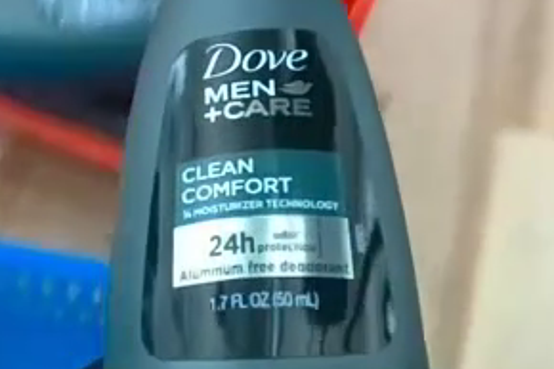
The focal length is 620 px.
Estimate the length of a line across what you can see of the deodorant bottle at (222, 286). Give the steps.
Actual size ~ 4.5 cm
Edge pixels: (111, 286), (415, 286)
Size in the image = 415 - 111 = 304 px
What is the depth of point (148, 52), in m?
0.109
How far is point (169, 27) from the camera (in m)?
0.105
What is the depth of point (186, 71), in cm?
9.8
